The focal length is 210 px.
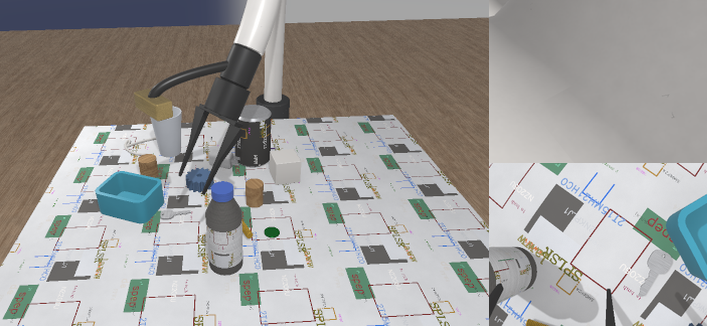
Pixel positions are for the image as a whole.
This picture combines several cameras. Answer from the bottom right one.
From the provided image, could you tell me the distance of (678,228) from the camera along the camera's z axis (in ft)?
0.54

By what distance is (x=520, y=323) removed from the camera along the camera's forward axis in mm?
224

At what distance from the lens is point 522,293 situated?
223 mm

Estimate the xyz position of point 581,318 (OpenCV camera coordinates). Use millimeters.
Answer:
(-18, 80, 217)

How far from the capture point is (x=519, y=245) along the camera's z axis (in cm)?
22.3

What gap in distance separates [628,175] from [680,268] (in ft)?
0.37

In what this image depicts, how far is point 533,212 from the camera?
222 millimetres

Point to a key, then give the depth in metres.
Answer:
(656, 268), 0.206 metres

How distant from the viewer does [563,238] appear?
0.22 metres

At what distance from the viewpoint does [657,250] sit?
20.6cm

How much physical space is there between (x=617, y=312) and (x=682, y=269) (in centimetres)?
8.1

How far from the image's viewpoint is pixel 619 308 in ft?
0.70

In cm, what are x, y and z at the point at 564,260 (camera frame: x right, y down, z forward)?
(-3.5, 1.7, 21.8)
